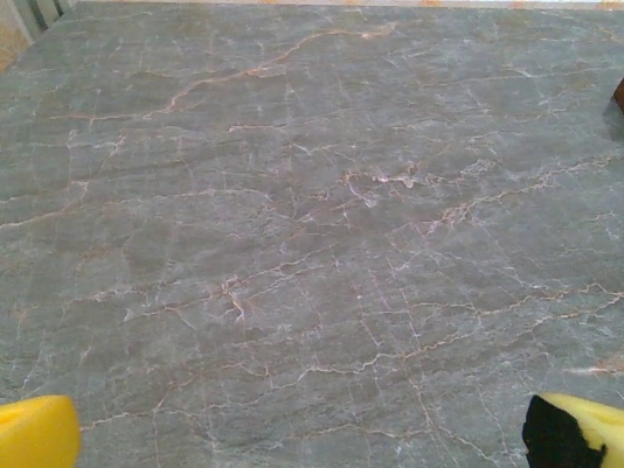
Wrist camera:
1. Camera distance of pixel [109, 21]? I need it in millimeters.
386 millimeters.
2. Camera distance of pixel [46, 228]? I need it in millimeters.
225 millimeters.
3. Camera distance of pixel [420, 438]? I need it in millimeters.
155 millimeters.
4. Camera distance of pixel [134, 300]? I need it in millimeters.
195 millimeters.
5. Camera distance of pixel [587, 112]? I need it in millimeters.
279 millimeters.
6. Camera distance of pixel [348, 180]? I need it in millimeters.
243 millimeters.
